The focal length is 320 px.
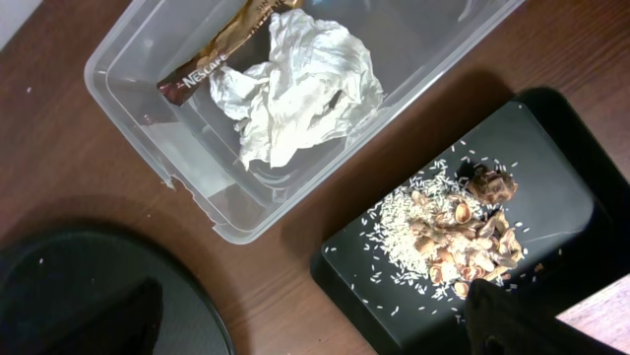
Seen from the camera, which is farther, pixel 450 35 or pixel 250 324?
pixel 250 324

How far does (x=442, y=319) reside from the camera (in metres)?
0.343

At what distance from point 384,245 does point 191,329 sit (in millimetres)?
254

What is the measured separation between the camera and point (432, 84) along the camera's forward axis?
1.016 ft

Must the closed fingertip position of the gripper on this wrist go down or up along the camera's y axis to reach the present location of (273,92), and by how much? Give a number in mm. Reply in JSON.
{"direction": "up", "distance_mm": 111}

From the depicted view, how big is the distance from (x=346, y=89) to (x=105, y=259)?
0.347m

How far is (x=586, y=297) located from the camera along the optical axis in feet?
0.924

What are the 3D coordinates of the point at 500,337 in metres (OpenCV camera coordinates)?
(0.046, 0.040, 0.078)

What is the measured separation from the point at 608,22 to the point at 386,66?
19.7cm

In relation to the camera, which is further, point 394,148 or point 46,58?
point 46,58

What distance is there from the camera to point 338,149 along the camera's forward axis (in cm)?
32.2

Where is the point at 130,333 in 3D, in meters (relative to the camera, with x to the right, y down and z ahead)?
(-0.046, 0.039, 0.079)

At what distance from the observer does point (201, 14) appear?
0.302 m

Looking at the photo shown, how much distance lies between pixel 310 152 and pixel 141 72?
0.564 ft

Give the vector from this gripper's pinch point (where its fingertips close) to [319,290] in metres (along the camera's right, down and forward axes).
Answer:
(0.008, 0.093, 0.264)

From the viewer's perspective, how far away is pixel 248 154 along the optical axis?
0.322 meters

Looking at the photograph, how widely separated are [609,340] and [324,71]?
395mm

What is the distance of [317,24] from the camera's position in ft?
0.917

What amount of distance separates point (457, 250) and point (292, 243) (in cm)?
17.2

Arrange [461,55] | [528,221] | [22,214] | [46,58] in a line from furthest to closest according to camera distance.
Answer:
[22,214] > [46,58] > [528,221] > [461,55]

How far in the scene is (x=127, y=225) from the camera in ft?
1.239

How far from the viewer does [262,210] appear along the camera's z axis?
33.0 cm

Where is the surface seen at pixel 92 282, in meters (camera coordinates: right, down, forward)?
(-0.273, 0.132, 0.393)

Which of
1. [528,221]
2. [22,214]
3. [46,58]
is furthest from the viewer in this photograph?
[22,214]

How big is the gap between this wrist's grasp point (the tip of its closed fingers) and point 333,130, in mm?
234

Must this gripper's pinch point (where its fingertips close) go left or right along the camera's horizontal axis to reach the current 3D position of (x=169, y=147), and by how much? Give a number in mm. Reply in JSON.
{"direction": "left", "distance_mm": 119}
